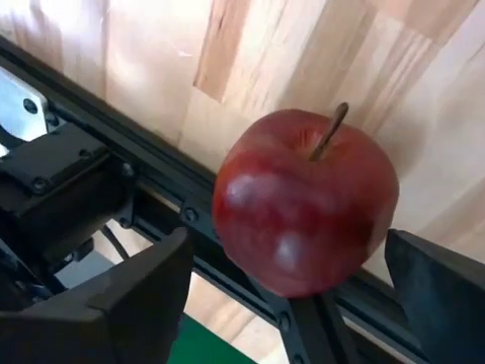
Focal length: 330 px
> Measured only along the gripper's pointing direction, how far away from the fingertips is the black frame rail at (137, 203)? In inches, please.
3.8 in
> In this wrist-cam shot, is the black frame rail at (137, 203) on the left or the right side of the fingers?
Left
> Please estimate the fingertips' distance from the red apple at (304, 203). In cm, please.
1.5 cm
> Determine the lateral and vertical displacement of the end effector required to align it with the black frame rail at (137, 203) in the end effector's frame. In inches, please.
Left 3.5 in / down 1.1 in
